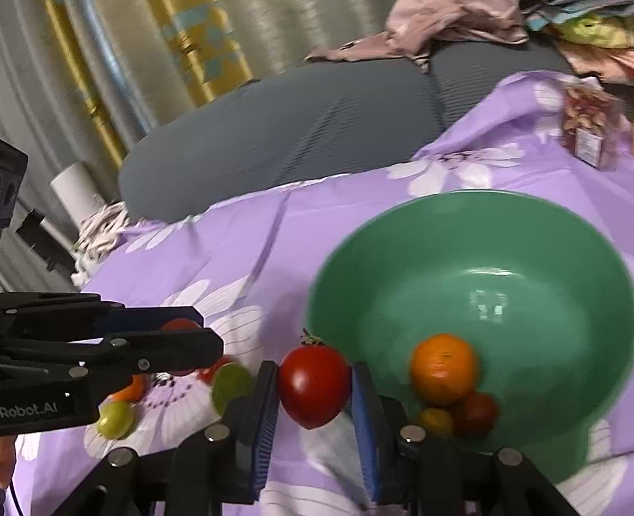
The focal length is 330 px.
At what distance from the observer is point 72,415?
0.067 meters

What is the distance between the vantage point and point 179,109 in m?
0.993

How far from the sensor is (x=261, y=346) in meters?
0.268

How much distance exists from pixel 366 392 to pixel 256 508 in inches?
5.47

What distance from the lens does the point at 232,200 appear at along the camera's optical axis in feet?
2.078

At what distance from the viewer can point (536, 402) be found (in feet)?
0.515

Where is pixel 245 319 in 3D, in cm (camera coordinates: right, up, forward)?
(-6.5, -5.4, 28.3)

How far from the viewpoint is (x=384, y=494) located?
6.0 centimetres

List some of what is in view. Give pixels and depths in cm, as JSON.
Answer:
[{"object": "green fruit", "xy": [231, 386], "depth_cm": 23.1}, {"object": "brighter red tomato", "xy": [314, 386], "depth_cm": 10.2}]

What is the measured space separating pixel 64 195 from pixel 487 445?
1425mm

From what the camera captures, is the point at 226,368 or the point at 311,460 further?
the point at 226,368

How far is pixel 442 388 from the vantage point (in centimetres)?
16.8

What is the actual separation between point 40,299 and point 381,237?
238mm

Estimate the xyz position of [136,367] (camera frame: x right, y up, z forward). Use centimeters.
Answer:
(-6.9, -4.0, 10.4)

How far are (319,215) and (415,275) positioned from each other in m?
0.206

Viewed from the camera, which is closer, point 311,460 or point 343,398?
point 343,398

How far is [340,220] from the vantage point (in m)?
0.411

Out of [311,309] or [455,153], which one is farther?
[455,153]
